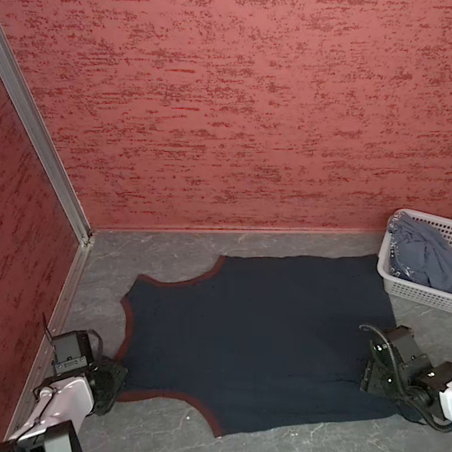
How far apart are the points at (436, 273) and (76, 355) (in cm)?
83.1
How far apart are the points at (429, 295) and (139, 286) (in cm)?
73.8
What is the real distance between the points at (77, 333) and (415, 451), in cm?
69.9
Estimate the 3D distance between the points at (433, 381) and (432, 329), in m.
0.438
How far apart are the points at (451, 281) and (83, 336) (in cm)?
84.6
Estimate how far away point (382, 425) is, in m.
0.882
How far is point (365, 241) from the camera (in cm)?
123.1
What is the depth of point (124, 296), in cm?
108.1
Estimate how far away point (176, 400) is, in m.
0.912
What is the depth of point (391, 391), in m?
0.760
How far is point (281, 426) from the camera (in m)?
0.873
